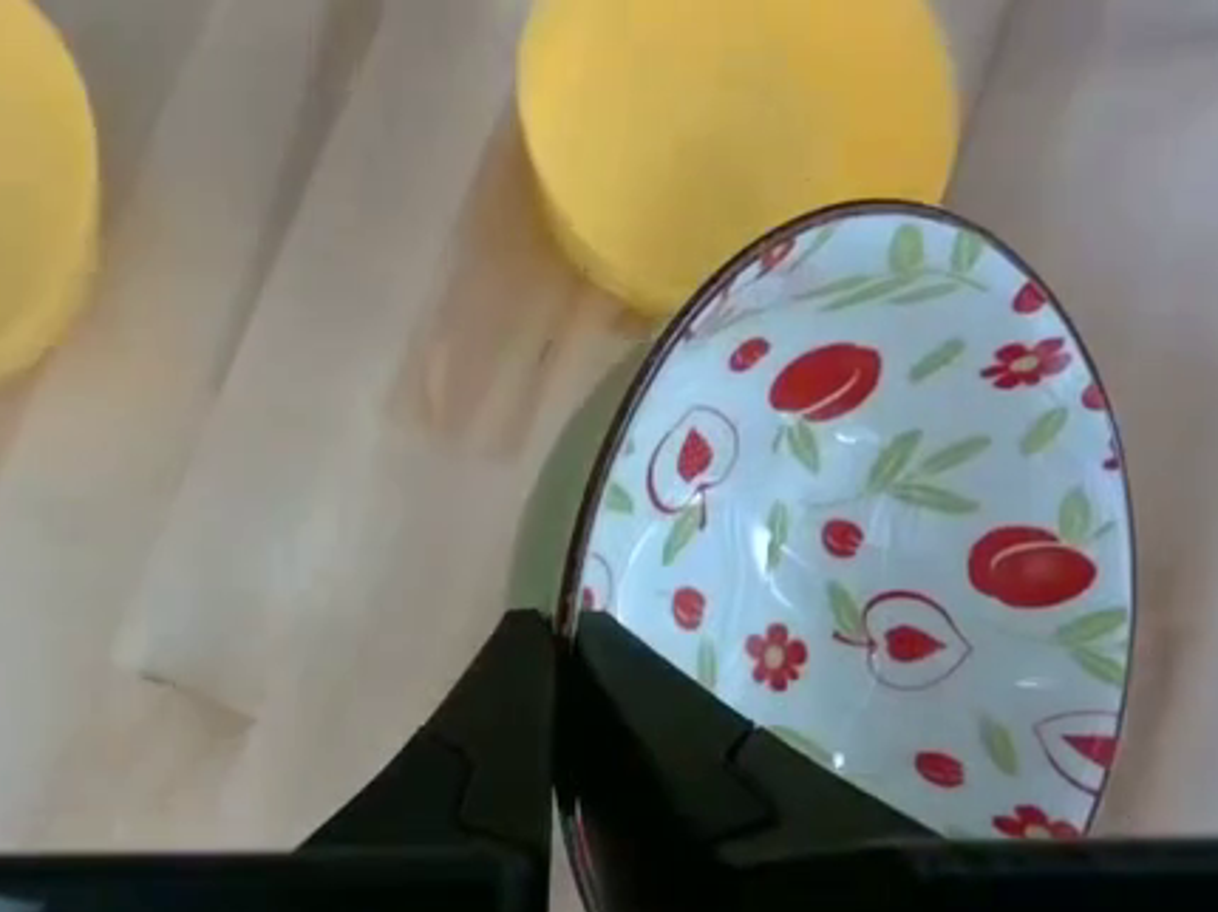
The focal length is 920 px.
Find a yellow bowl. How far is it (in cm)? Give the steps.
Pixel: (723, 114)
Endpoints: (531, 157), (953, 157)
Size in the image = 953 − 531 = 422 px
Real size ≈ 11.4 cm
Depth = focal length × real size ÷ size in the image = 920 × 11.4 ÷ 422 = 24.9 cm
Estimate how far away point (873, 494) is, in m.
0.16
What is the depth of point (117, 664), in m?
0.25
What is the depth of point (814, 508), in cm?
15.9
